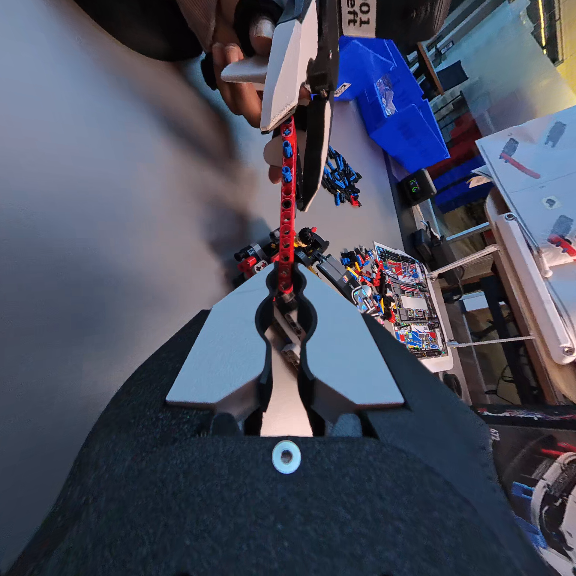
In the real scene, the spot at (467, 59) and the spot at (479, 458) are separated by 6499 mm, point to point.
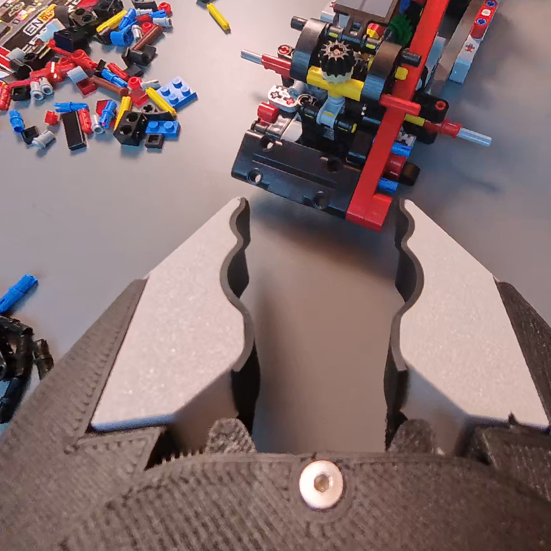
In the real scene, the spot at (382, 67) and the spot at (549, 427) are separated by 121 mm, point to point.
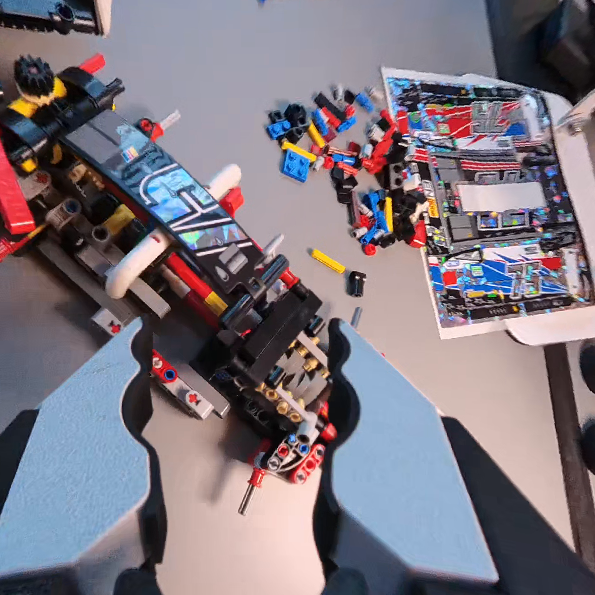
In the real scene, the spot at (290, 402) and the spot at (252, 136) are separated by 169 mm, point to point.
